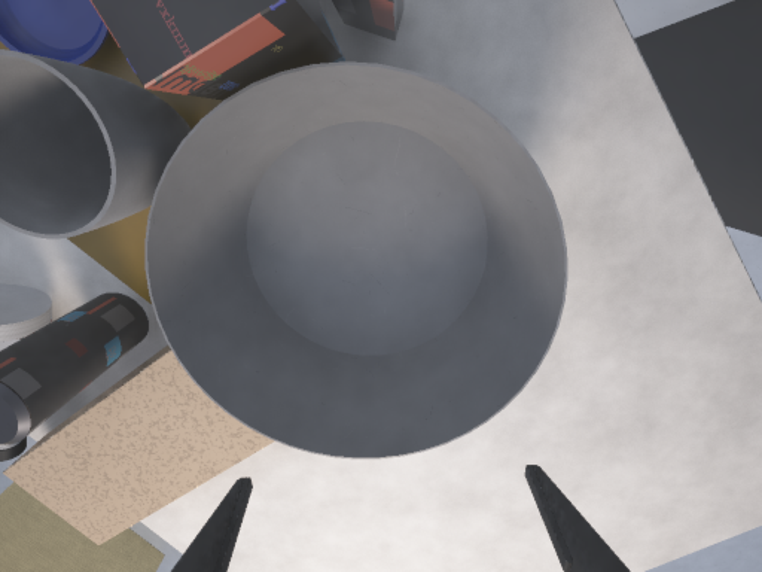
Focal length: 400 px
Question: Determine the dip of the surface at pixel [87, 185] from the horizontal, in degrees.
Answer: about 82°

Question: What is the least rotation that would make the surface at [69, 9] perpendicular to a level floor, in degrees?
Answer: about 90°

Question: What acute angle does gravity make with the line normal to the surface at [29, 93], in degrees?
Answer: about 87°

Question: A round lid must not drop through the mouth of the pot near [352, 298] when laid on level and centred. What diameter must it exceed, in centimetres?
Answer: about 24.4 cm

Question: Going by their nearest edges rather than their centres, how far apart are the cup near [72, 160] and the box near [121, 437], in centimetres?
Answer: about 9.5 cm

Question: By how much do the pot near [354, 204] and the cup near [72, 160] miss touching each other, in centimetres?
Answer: about 1.0 cm

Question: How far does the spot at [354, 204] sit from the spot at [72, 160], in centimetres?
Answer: about 19.3 cm

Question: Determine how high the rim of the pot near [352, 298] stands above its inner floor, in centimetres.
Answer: about 9.8 cm

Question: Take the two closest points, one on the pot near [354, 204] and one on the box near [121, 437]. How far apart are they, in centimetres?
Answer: about 1.7 cm

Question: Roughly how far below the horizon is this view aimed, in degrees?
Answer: about 68°

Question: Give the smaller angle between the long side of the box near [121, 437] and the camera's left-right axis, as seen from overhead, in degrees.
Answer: about 36°

